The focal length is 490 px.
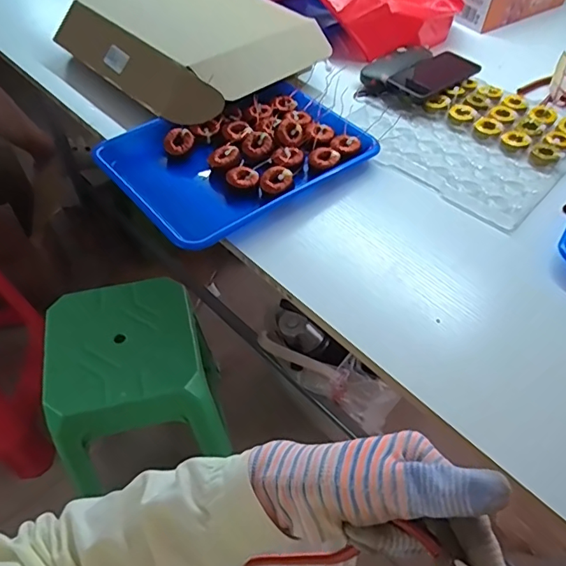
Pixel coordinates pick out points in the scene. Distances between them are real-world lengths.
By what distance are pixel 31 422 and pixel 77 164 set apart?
0.752 metres

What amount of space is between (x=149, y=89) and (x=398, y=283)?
0.458 m

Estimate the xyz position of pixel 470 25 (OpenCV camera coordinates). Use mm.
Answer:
(370, -506, 961)

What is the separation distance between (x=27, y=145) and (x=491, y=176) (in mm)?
1457

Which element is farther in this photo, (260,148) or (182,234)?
(260,148)

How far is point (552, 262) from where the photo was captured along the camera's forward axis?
1.908 feet

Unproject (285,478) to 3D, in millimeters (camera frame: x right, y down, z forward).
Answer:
(2, 112, 279)

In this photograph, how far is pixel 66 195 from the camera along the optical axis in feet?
4.946

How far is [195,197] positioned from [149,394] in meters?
0.336

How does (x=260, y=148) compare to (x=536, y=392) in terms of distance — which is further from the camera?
(x=260, y=148)

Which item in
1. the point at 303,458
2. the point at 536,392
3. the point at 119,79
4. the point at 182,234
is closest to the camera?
the point at 303,458

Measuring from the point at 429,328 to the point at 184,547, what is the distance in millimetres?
334

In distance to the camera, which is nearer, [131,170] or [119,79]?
[131,170]

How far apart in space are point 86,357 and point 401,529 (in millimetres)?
678

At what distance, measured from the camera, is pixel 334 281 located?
571mm

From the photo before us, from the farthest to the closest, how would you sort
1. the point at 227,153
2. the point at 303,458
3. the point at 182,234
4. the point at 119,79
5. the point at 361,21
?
the point at 361,21 → the point at 119,79 → the point at 227,153 → the point at 182,234 → the point at 303,458

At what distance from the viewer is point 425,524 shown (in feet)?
0.894

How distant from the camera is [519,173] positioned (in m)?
0.681

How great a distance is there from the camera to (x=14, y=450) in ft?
3.719

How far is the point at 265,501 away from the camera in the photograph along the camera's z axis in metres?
0.283

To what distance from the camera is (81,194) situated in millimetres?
1533

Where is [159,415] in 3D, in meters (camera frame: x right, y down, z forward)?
(-0.210, 0.224, 0.824)

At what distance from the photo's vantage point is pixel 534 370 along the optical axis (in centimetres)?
49.7
